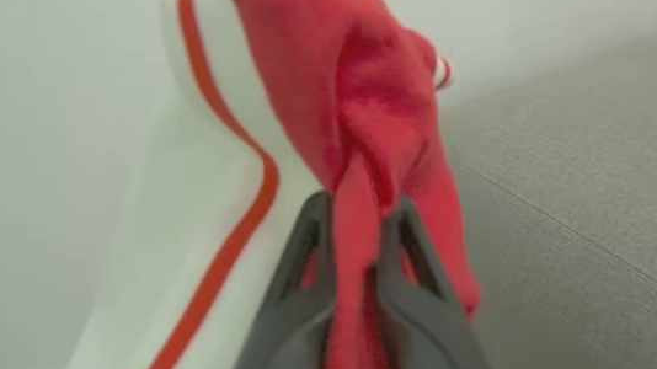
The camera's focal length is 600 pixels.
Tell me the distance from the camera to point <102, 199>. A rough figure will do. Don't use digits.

six hundred seven millimetres

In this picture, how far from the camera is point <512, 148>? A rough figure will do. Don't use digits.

six hundred four millimetres

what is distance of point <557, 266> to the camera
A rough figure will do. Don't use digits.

five hundred fifteen millimetres

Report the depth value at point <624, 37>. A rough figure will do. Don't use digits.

one thousand ninety-six millimetres

